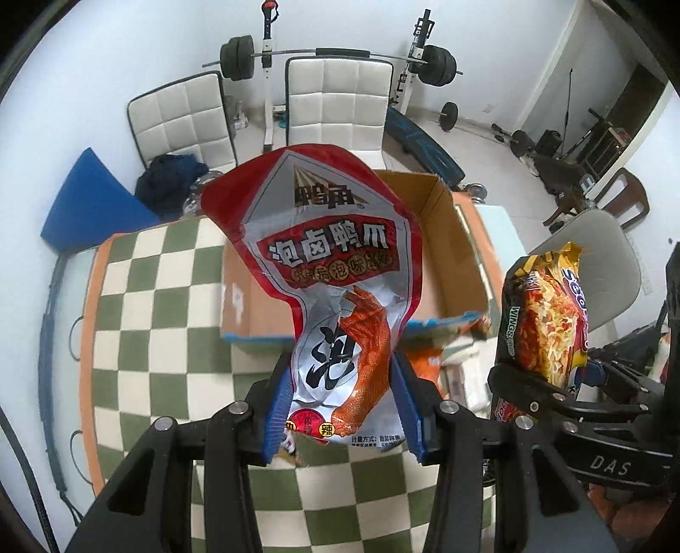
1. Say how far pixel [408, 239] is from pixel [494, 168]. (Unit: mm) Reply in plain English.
Just about 2342 mm.
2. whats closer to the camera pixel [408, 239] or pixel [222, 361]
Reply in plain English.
It's pixel [408, 239].
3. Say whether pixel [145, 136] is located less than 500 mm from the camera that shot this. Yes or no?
No
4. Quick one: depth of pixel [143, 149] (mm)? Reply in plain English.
Around 708 mm.
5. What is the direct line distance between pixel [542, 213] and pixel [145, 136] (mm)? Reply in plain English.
I'd say 2658 mm.
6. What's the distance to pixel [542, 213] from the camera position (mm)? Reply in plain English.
Roughly 1663 mm from the viewpoint.
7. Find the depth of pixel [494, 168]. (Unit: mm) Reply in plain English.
1795 mm from the camera.
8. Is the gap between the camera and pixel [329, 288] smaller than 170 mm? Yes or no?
Yes
